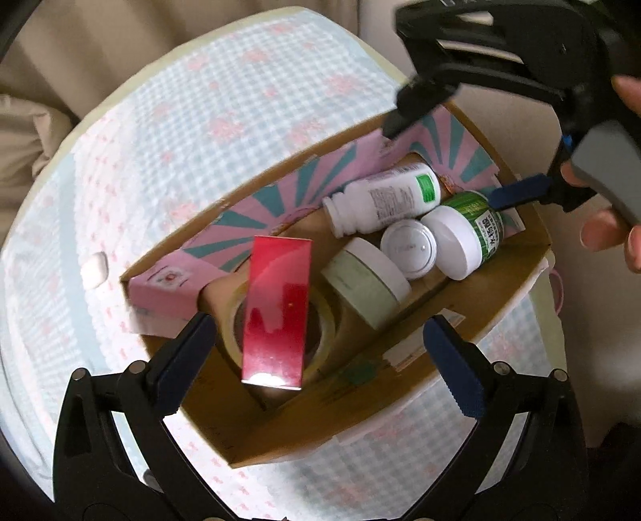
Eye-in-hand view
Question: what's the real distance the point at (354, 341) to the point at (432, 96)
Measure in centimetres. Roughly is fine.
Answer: 22 centimetres.

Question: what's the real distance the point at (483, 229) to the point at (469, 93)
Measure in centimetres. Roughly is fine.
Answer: 38 centimetres.

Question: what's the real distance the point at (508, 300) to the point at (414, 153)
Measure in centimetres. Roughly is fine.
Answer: 19 centimetres.

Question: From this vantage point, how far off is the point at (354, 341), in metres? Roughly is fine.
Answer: 0.23 metres.

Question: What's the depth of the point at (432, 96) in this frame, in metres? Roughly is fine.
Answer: 0.09 metres.

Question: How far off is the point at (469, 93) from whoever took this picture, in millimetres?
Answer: 356 millimetres.

